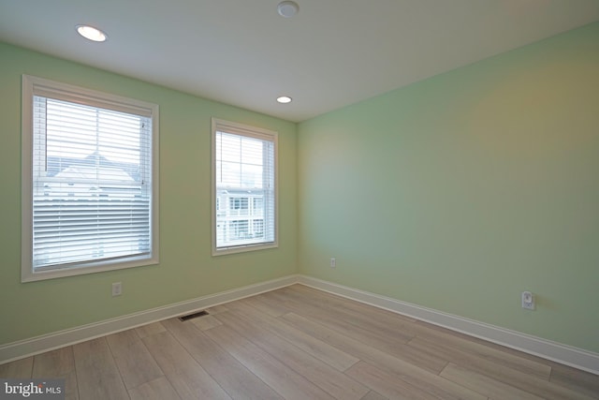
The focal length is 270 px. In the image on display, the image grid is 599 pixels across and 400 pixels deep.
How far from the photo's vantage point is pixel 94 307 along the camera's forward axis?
258cm

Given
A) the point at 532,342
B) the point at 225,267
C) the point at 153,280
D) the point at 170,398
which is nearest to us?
the point at 170,398

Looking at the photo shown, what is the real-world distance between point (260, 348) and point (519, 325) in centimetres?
221

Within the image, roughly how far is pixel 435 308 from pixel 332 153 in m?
2.27

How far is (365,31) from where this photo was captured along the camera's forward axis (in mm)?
2088

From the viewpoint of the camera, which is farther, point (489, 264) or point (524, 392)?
point (489, 264)

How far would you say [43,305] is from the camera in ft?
7.68

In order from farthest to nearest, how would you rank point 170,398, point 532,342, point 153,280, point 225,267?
point 225,267, point 153,280, point 532,342, point 170,398

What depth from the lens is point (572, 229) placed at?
211cm

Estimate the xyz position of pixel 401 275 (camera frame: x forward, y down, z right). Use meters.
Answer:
(3.12, 0.86, 1.16)

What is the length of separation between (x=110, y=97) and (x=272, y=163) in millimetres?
2086

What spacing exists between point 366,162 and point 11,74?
11.4ft

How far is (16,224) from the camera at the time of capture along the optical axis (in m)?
2.24

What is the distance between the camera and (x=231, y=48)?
2.32 m

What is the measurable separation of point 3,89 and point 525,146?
169 inches

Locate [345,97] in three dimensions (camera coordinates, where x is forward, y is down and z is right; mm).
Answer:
(3414, -1269, 576)

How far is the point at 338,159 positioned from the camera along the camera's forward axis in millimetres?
3812

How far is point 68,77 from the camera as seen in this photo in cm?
248

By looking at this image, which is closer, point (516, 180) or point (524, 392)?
point (524, 392)

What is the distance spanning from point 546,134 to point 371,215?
70.4 inches

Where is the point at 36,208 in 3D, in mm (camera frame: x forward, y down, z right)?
(2330, 72, -2237)

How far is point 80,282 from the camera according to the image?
252 cm

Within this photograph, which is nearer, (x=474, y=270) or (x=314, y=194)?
(x=474, y=270)
